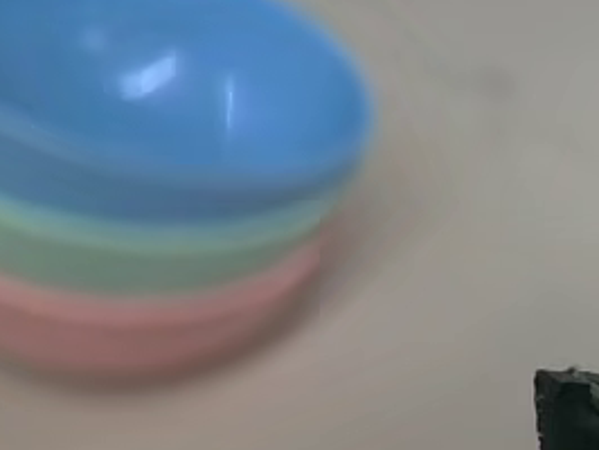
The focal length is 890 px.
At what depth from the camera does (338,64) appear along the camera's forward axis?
26.9 cm

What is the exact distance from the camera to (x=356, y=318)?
0.275m

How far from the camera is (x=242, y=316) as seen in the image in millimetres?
230

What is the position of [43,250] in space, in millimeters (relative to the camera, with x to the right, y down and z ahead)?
(-56, 6, 189)

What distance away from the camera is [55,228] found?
186 mm

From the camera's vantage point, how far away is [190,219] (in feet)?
0.629

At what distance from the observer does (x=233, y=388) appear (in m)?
0.244

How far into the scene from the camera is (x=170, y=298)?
8.07 inches

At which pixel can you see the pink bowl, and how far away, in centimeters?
(75, 309), 20.0 centimeters

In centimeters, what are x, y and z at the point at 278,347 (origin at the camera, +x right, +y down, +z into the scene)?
(-0.6, 3.6, 25.9)

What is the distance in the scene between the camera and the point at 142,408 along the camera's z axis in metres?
0.233
